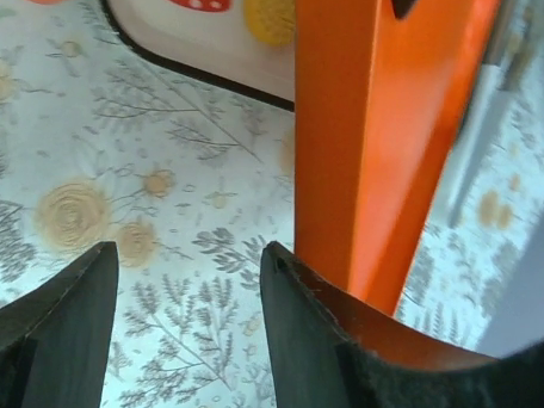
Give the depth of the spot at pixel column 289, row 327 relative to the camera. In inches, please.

4.3 in or so.

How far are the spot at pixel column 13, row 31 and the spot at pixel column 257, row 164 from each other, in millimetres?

Approximately 172 mm.

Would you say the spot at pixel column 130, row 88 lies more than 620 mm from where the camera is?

no

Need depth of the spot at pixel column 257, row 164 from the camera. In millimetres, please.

I'd estimate 345 mm.

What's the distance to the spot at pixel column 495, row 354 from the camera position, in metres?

Looks like 0.655 m.

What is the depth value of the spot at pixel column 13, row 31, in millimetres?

Roughly 226 mm.

